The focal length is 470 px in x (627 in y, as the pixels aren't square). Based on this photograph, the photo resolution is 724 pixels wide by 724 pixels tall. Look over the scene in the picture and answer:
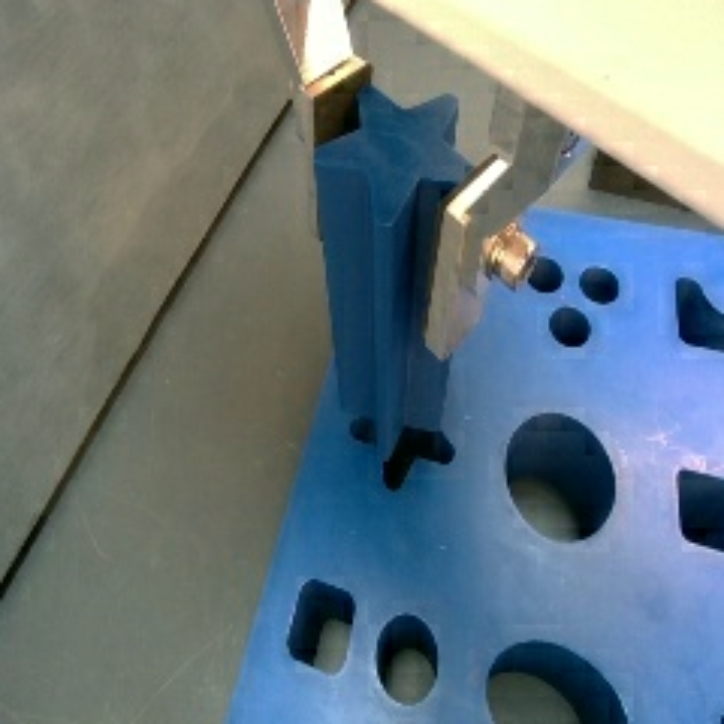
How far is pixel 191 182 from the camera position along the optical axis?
34.2 centimetres

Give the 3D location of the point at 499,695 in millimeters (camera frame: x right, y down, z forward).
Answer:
(60, 108, 204)

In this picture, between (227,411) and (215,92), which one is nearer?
(227,411)

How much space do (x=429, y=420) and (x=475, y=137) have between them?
0.850 feet

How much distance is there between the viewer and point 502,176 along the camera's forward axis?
0.102m

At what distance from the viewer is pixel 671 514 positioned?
0.595 feet

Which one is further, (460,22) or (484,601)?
(484,601)

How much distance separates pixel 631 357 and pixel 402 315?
0.452ft

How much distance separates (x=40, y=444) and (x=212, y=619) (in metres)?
0.129

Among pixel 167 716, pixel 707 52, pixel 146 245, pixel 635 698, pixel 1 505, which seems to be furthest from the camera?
pixel 146 245

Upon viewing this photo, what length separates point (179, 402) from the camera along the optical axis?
290mm

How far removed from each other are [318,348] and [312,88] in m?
0.177

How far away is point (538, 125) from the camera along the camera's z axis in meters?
0.093

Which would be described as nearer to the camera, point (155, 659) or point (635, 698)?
point (635, 698)

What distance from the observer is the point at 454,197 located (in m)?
0.106

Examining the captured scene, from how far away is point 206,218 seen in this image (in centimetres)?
34.7

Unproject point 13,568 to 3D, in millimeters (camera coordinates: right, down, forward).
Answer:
(-190, 85, 254)

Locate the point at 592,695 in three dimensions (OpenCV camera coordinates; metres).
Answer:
(0.086, 0.093, 0.174)

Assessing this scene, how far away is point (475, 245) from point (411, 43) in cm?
39.3

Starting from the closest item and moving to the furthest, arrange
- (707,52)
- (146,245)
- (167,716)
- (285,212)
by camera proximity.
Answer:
(707,52)
(167,716)
(146,245)
(285,212)

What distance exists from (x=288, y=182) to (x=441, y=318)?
0.282 m

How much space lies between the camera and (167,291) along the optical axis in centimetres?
32.2

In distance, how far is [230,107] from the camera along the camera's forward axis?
14.59 inches
